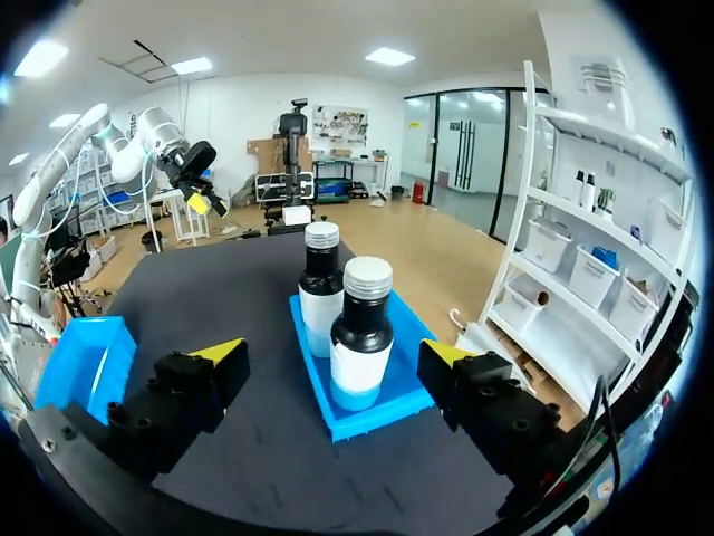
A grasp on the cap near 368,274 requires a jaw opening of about 0.038m.
